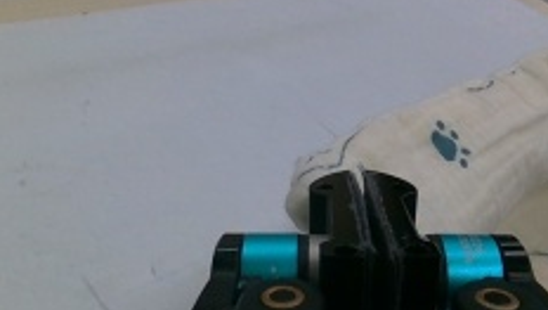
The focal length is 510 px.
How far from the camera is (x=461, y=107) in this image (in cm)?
17.8

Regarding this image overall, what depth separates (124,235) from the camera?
20.7 cm

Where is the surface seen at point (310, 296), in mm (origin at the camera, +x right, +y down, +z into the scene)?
(5, 19, 69)

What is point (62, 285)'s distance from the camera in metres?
0.19

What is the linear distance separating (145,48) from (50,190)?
0.418 feet

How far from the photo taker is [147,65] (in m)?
0.31

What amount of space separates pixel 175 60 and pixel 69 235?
144 mm

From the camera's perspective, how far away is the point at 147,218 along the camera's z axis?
0.21m

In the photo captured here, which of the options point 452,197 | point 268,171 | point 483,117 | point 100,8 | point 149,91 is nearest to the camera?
point 452,197

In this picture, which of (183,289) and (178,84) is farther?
(178,84)

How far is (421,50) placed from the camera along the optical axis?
382 mm

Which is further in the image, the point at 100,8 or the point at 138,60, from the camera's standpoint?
the point at 100,8

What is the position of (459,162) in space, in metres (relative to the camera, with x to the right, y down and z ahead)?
(0.061, 0.002, 0.165)

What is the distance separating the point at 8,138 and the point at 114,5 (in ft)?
0.48

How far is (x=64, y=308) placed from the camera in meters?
0.18

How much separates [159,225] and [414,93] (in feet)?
0.64

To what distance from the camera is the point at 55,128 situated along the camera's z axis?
25.1cm

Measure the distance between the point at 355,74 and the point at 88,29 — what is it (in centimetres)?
16.8

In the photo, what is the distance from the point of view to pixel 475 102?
182 millimetres

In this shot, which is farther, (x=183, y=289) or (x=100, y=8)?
(x=100, y=8)

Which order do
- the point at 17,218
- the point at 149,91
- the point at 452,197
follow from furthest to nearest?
the point at 149,91 > the point at 17,218 > the point at 452,197

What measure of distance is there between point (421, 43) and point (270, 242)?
34.2 centimetres

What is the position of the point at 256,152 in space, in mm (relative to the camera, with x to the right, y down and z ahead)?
(-8, -1, 260)
